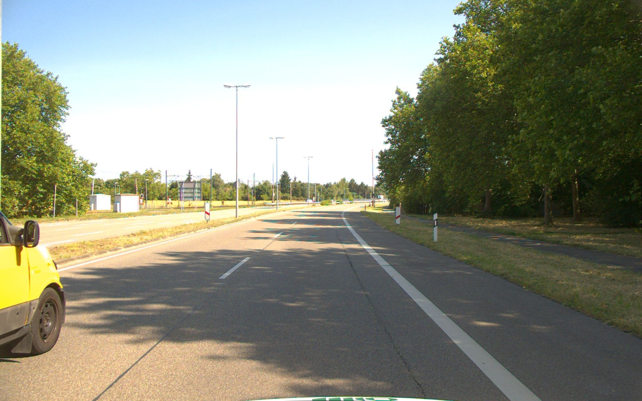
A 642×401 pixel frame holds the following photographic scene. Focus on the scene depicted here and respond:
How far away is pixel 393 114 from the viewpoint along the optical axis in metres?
64.1

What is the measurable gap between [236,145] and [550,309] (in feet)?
122

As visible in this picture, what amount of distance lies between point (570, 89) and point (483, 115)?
15.2m

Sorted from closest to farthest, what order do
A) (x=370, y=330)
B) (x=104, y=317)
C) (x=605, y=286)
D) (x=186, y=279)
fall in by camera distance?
(x=370, y=330)
(x=104, y=317)
(x=605, y=286)
(x=186, y=279)

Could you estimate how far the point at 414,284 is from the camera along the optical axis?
33.1 ft

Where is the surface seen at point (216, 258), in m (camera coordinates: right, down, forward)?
(-2.97, 1.58, 14.62)

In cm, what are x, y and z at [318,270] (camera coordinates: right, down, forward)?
(-18, 156, 1210)

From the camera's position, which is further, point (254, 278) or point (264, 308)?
point (254, 278)

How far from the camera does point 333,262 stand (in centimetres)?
1370

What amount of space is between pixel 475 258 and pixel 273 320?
8.60 m

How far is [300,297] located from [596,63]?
49.6 feet

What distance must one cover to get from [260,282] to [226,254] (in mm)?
5517

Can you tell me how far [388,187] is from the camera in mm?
65550

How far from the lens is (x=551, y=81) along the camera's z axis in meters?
20.4

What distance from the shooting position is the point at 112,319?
704 centimetres

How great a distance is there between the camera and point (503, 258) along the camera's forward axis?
1462cm

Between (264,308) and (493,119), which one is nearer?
(264,308)

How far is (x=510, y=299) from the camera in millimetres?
8711

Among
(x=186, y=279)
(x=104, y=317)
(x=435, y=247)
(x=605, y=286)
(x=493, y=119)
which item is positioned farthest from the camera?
(x=493, y=119)

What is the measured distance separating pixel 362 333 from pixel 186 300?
10.5 ft

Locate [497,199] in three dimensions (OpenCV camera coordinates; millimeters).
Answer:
(16130, 253, 51032)

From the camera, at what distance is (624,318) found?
700cm

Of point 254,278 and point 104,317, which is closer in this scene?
point 104,317
